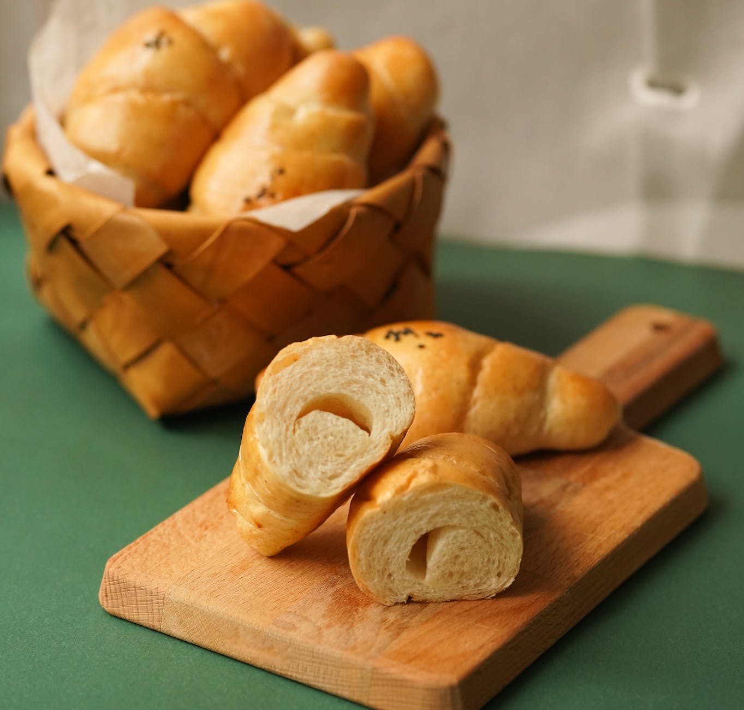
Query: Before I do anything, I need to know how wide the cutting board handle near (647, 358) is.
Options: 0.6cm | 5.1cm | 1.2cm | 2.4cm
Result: 5.1cm
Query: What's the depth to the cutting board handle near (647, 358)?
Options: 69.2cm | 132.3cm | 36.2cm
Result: 69.2cm
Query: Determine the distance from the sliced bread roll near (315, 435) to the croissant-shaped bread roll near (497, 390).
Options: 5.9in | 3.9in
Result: 3.9in
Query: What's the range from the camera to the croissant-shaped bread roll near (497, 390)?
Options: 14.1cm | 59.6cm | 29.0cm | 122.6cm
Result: 59.6cm
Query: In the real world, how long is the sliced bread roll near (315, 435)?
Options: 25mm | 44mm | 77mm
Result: 77mm
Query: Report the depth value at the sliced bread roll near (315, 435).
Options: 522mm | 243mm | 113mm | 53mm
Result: 522mm
